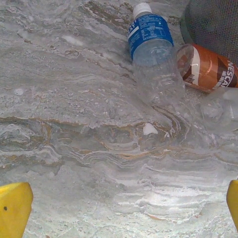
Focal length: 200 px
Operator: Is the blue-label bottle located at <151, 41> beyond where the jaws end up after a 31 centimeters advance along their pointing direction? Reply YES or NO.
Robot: NO.
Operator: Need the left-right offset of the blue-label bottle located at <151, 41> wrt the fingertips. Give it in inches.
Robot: 1.2 inches right.
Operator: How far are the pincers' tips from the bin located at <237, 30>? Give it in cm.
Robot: 30.1 centimeters.
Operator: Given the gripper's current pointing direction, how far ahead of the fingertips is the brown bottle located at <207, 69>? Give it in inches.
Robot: 8.2 inches.
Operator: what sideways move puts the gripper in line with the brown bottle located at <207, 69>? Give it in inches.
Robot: 4.4 inches right.
